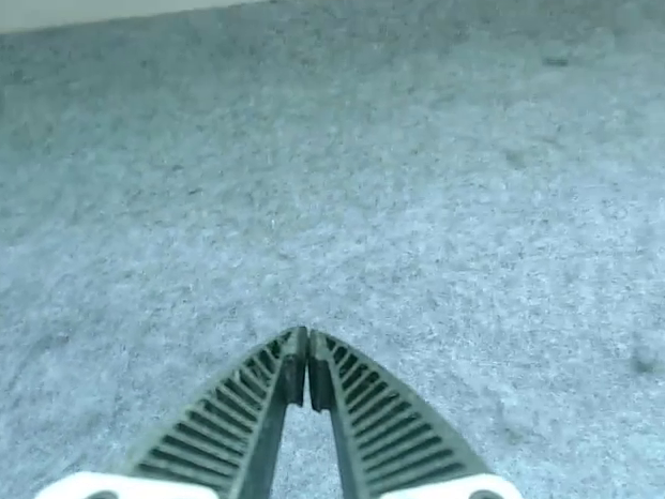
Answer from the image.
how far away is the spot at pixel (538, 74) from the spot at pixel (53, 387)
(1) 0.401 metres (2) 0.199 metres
(1) 0.401 metres
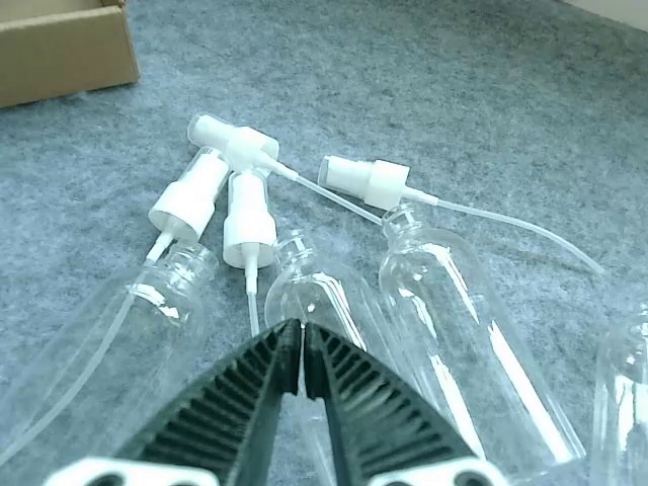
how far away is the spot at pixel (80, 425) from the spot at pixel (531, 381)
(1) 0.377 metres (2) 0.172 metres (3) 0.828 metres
(2) 0.172 metres
